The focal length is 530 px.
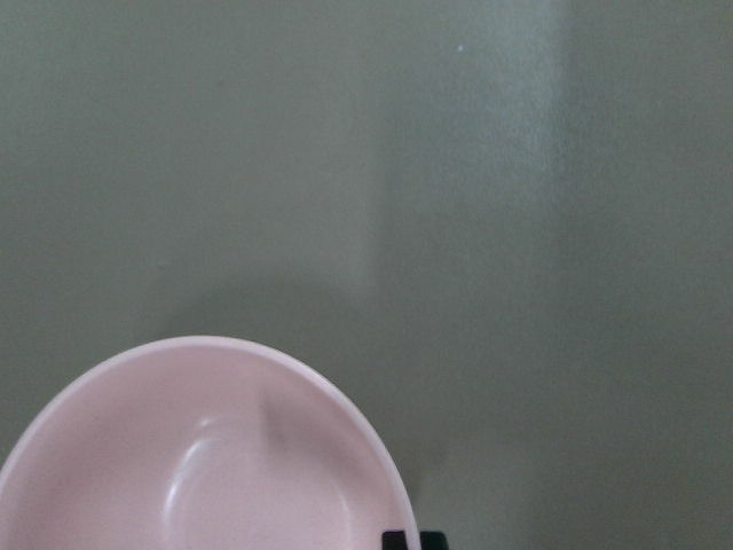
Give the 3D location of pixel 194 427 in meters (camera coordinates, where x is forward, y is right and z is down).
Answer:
(0.202, -0.066, 0.059)

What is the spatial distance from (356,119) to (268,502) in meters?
0.168

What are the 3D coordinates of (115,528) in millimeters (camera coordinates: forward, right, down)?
(191, -91, 92)

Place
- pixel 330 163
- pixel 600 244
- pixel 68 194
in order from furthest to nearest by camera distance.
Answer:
pixel 68 194, pixel 330 163, pixel 600 244

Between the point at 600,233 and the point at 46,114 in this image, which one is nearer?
the point at 600,233

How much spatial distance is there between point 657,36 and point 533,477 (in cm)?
19.3

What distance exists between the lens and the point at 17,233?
0.268 m

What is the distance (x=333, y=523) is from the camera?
0.198 meters

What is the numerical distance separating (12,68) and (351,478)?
286 mm

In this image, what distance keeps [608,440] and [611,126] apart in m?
0.128

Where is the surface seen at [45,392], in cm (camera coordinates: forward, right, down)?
(24.6, -15.0, 5.5)

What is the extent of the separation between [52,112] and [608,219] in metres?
0.281

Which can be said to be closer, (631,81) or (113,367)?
(113,367)

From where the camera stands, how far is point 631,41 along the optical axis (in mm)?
231

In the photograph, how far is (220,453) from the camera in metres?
0.205

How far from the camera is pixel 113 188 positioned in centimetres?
26.3

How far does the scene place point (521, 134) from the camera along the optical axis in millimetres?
231

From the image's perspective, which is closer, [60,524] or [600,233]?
[60,524]

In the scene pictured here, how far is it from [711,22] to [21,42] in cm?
35.0

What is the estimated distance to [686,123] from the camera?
219mm

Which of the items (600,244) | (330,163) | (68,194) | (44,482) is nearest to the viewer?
(44,482)

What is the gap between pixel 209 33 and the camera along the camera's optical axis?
0.896ft

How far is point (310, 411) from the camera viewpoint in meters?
0.200
